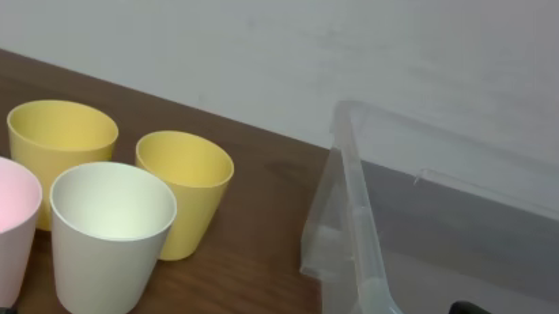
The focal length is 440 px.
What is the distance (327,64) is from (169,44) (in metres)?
0.213

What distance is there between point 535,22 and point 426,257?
1.039 feet

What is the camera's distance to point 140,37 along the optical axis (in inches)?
23.09

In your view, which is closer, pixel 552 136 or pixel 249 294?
pixel 249 294

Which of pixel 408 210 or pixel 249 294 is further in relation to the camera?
pixel 408 210

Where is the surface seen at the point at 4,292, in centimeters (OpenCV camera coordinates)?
(-15.8, 7.8, 23.3)

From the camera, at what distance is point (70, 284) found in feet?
0.827

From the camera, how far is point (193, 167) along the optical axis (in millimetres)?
360

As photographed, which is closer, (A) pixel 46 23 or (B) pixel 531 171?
(B) pixel 531 171

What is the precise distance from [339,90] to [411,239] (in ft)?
0.771

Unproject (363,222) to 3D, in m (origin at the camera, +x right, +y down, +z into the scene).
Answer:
(0.044, 0.035, 0.242)

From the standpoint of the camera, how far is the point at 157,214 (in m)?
0.279

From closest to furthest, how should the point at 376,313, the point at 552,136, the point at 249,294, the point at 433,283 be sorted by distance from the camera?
the point at 376,313, the point at 249,294, the point at 433,283, the point at 552,136

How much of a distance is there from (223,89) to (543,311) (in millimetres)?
445

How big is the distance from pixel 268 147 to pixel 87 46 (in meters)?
0.290

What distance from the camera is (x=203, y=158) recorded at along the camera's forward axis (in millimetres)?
356

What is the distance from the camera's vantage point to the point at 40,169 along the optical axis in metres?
0.286

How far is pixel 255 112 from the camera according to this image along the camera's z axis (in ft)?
2.065

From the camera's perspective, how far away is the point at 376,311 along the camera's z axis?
7.45 inches

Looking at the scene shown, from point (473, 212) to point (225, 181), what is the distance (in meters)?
0.259

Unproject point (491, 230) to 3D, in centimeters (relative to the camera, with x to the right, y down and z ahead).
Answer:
(20.3, 7.2, 45.4)

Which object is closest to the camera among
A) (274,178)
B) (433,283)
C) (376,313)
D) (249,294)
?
(376,313)

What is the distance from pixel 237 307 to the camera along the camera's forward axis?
1.078ft
